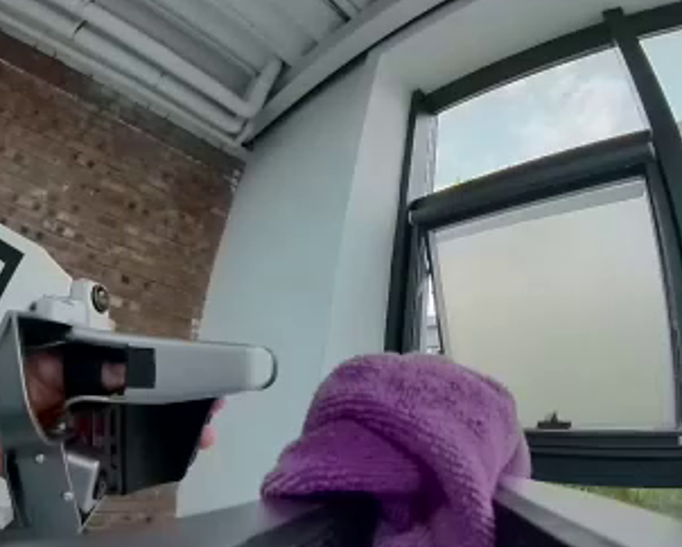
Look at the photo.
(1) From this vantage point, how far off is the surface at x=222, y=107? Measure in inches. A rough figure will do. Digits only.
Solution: 67
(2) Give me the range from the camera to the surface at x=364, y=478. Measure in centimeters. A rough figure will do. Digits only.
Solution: 8
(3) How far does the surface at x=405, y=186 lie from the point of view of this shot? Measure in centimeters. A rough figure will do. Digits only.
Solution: 125
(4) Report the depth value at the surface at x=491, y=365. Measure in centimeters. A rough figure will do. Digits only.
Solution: 101
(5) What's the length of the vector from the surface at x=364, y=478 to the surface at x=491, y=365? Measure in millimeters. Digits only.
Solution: 1082
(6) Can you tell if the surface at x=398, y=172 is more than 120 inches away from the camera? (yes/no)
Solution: no
